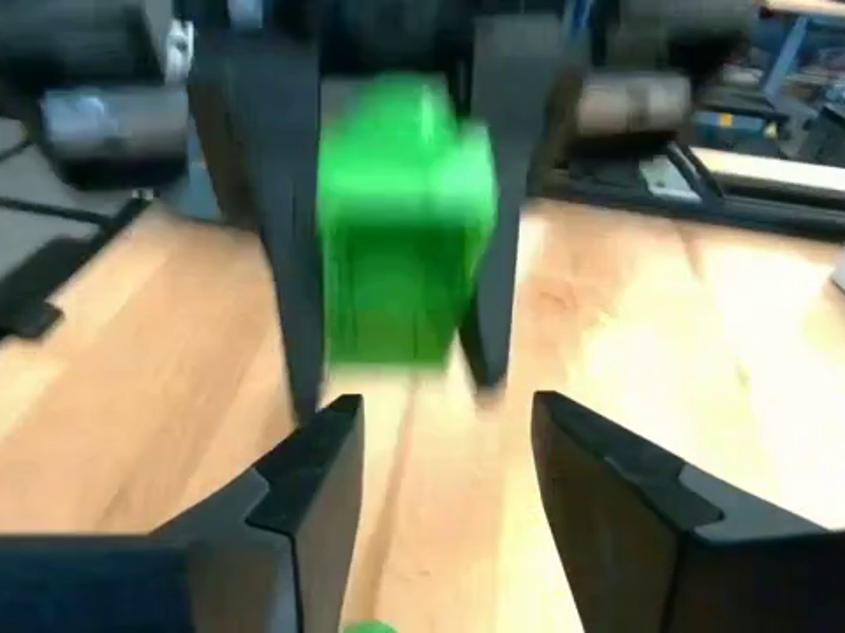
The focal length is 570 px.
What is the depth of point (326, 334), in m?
0.11
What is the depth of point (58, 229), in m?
2.03
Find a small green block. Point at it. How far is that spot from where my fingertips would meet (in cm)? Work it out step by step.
Where the fingertips would meet: at (445, 418), depth ≈ 10.9 cm
Small green block: at (407, 166), depth ≈ 9.5 cm
Forward = object depth − fingertip depth = 9.5 − 10.9 = -1.4 cm
Right of the fingertips ≈ -0.8 cm
Down from the fingertips ≈ -4.4 cm
Distance = √(forward² + right² + down²) = √((-1.4)² + (-0.8)² + (-4.4)²) = 4.7 cm
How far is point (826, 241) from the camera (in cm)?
48.1
